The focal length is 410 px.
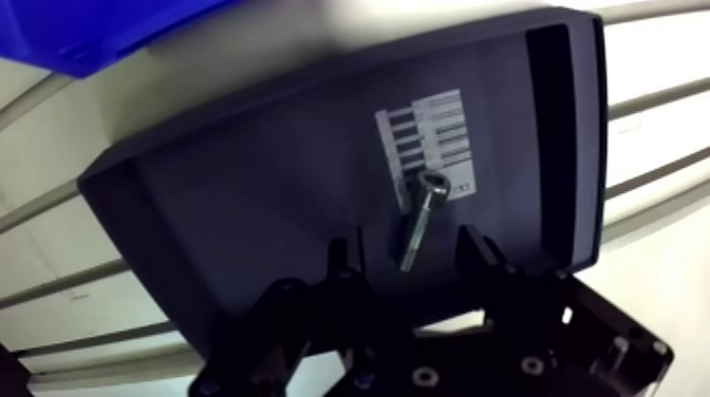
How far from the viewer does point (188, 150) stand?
0.159m

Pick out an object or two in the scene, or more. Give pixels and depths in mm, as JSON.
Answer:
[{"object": "white label", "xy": [428, 137], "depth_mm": 163}, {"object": "blue bin", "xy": [94, 27], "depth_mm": 104}]

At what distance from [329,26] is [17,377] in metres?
0.351

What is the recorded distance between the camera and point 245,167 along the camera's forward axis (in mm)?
165

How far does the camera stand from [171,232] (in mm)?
177

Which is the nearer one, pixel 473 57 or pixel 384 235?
pixel 473 57

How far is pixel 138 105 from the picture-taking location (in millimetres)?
152

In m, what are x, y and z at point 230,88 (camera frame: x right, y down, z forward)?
(-0.043, -0.045, 0.152)

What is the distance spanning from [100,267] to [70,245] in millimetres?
24

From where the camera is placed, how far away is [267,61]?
0.486ft

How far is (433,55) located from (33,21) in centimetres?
13.6

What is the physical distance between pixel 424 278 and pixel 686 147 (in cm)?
18.7

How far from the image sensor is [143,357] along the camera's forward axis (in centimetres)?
23.4

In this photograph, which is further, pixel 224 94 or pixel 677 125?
pixel 677 125

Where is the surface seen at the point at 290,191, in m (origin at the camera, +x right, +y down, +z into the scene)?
(-0.021, -0.005, 0.172)

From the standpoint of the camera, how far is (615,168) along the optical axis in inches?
7.25

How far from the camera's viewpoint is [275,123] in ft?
0.511

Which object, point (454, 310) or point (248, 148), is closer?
point (248, 148)
